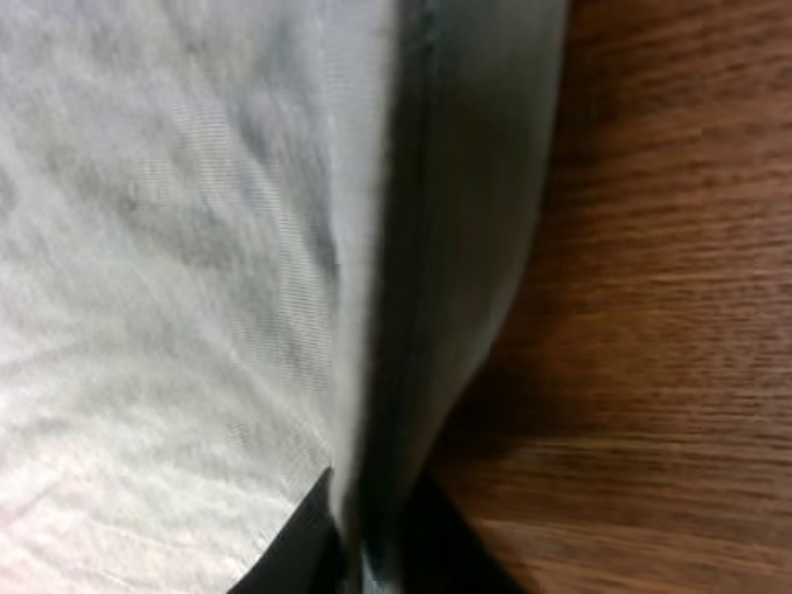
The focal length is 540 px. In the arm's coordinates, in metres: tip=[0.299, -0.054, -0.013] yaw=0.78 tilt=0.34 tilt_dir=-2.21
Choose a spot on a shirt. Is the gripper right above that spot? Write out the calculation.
Shirt: at (104, 248)
Going straight down, the gripper lands at: (384, 478)
Gap right in the picture ≈ -0.057 m
Gap up in the picture ≈ 0.036 m
Picture right, in the arm's axes = (cos(yaw), sin(yaw)) = (cos(0.78), sin(0.78)) = (0.711, 0.703)
Picture up, in the arm's axes = (-sin(yaw), cos(yaw)) = (-0.703, 0.711)
Move = gap right × picture right + gap up × picture up = -0.057 × (0.711, 0.703) + 0.036 × (-0.703, 0.711) = (-0.066, -0.014) m
Goal = tip + move = (0.299, -0.054) + (-0.066, -0.014) = (0.233, -0.068) m
Distance to move = √((-0.066)² + (-0.014)²) = 0.067 m
Lined up (within 0.02 m)? 0.067 ≥ 0.02, so no
